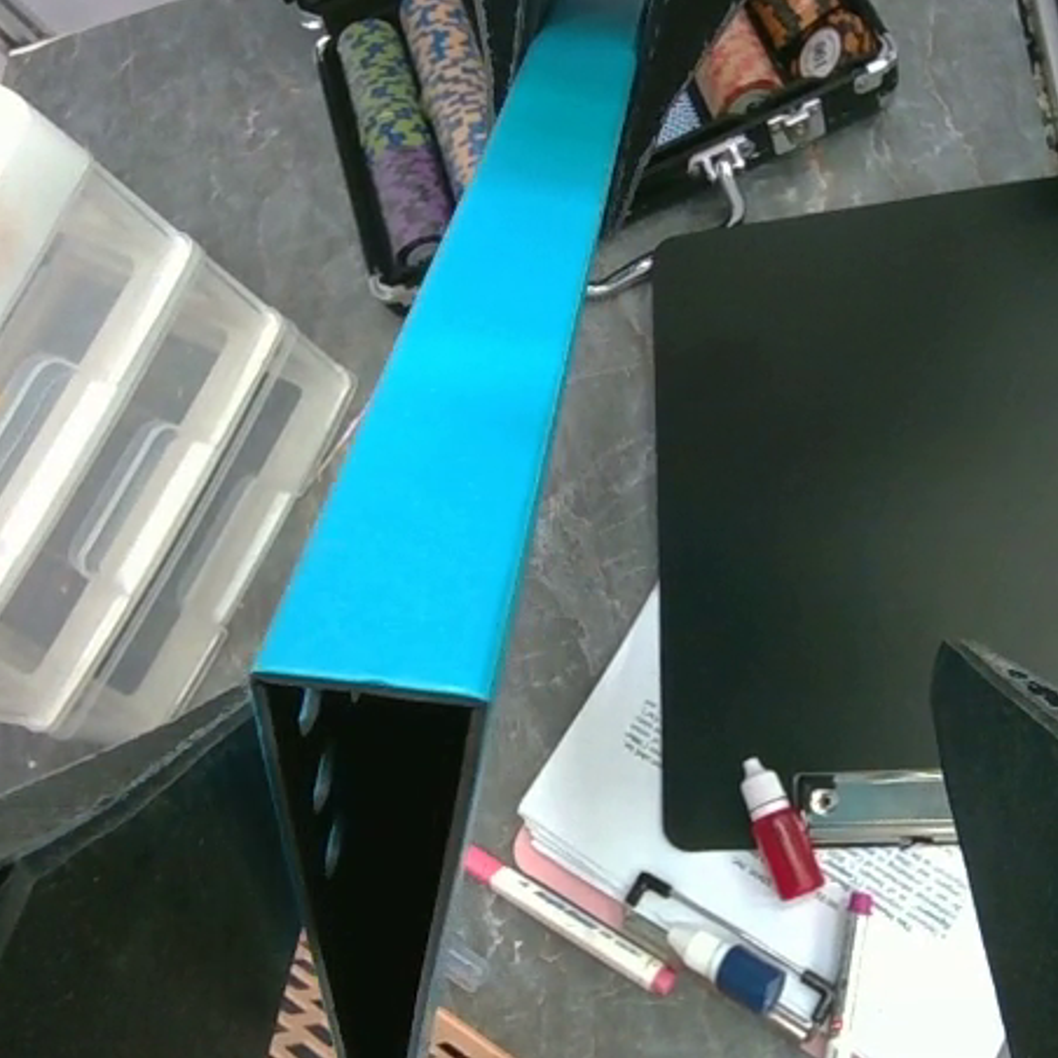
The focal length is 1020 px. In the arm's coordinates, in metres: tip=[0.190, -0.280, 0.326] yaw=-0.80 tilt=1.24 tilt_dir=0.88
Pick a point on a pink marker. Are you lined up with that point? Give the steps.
Pink marker: pixel (516, 888)
Where the gripper would land if it went straight down: (639, 667)
Gap right in the picture: about -0.160 m
Gap up in the picture: about -0.027 m
Picture right, in the arm's axes = (cos(yaw), sin(yaw)) = (cos(-0.80), sin(-0.80)) = (0.697, -0.717)
Picture up, in the arm's axes = (-sin(yaw), cos(yaw)) = (0.717, 0.697)
Move = gap right * picture right + gap up * picture up = -0.160 * (0.697, -0.717) + (-0.027) * (0.717, 0.697) = (-0.131, 0.096) m
Target = tip + move = (0.190, -0.280) + (-0.131, 0.096) = (0.059, -0.184) m
Distance to move = sqrt((-0.131)^2 + 0.096^2) = 0.162 m
Lined up (within 0.02 m)? 0.162 >= 0.02, so no
